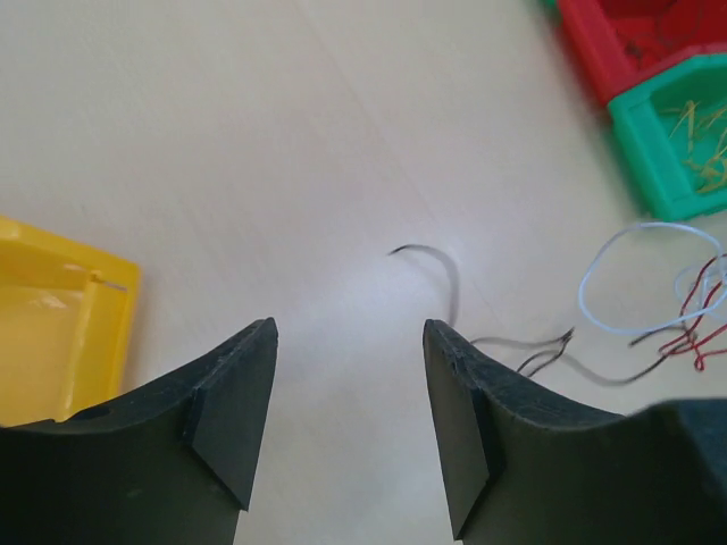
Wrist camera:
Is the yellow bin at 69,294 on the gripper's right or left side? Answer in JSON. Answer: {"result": "left"}
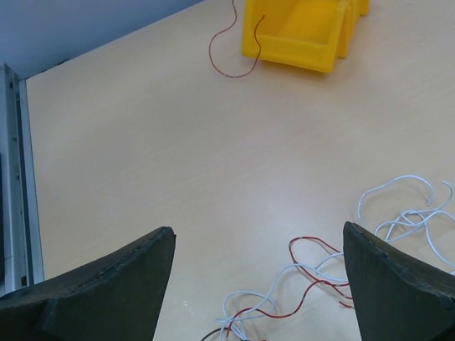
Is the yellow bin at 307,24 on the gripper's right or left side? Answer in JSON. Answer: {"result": "right"}
